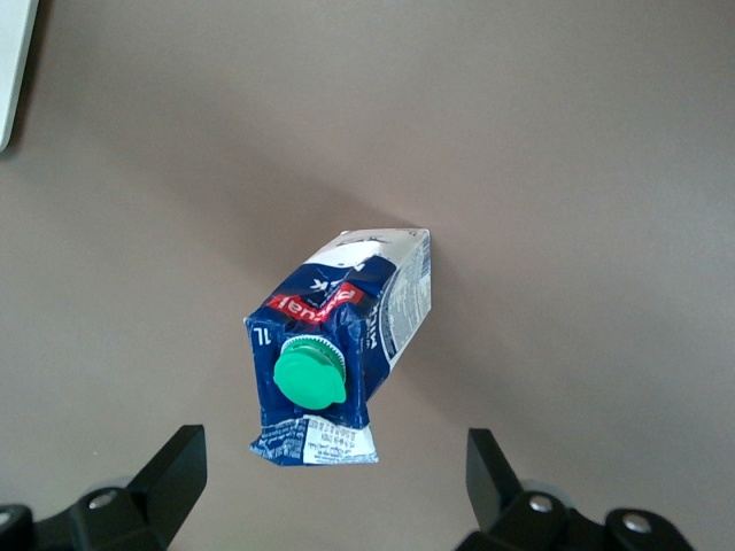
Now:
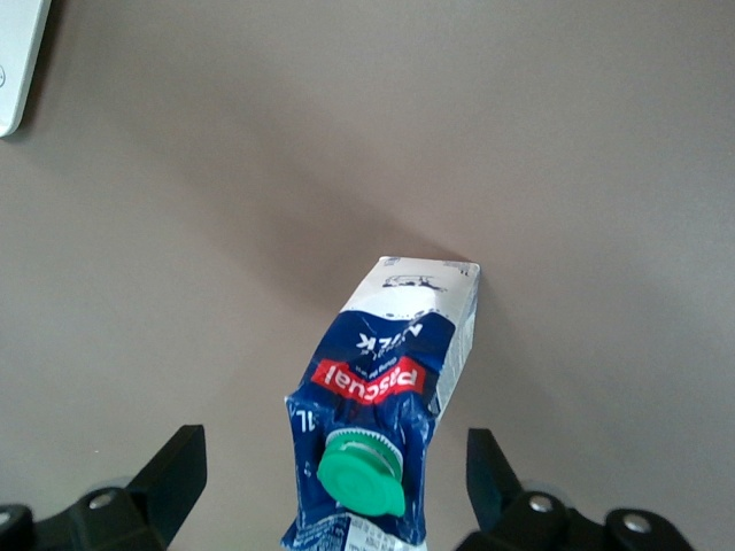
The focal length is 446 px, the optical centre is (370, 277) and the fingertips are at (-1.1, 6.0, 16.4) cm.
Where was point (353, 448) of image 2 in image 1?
[300, 349]
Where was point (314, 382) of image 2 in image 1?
[268, 306]
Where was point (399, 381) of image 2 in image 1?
[338, 298]
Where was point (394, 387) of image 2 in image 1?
[335, 303]
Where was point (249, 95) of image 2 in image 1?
[214, 99]
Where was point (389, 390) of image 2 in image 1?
[332, 307]
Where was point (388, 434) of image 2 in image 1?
[329, 337]
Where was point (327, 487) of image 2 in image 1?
[284, 390]
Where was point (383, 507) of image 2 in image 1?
[329, 398]
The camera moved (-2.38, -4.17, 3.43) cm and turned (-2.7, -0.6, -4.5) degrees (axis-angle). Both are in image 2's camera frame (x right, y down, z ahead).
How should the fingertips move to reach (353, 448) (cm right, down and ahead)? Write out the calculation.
Match in image 1: (300, 349)
Lens distortion: small
With the camera's turn undone = (300, 349) rotated by (2.7, 0.6, 4.5) degrees = (301, 322)
Parallax in y = 322 - 448 = -126 px
Pixels from centre = 322 - 277 = 45 px
Depth = (focal length × move down - pixels from centre × move ahead) / parallax = (446 × (-4.17) - 45 × 3.43) / (-126) = (-1859.82 - 154.35) / (-126) = -2014.17 / (-126) = 16.0 cm
Right of the camera = (x - centre x) × depth / focal length = (353 - 370) × 16.0 / 446 = -0.6 cm
Down from the camera = (y - centre y) × depth / focal length = (448 - 277) × 16.0 / 446 = 6.1 cm
Offset = (right, down, depth) - fingertips = (-0.6, 6.1, 16.0) - (-1.1, 6.0, 16.4) = (0.5, 0.1, -0.4) cm
Would the fingertips close on that exact spot? yes
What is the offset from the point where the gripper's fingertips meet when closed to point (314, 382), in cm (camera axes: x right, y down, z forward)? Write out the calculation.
Match in image 1: (268, 306)
Lens distortion: small
With the camera's turn undone = (268, 306) rotated by (2.7, 0.6, 4.5) degrees = (272, 277)
Parallax in y = 277 - 382 = -105 px
Pixels from centre = 277 - 277 = 0 px
Depth = (focal length × move down - pixels from centre × move ahead) / parallax = (446 × (-4.17) - 0 × 3.43) / (-105) = (-1859.82 - 0) / (-105) = -1859.82 / (-105) = 17.7 cm
Right of the camera = (x - centre x) × depth / focal length = (314 - 370) × 17.7 / 446 = -2.2 cm
Down from the camera = (y - centre y) × depth / focal length = (382 - 277) × 17.7 / 446 = 4.2 cm
Offset = (right, down, depth) - fingertips = (-2.2, 4.2, 17.7) - (-1.1, 6.0, 16.4) = (-1.1, -1.8, 1.3) cm
Would the fingertips close on that exact spot? no
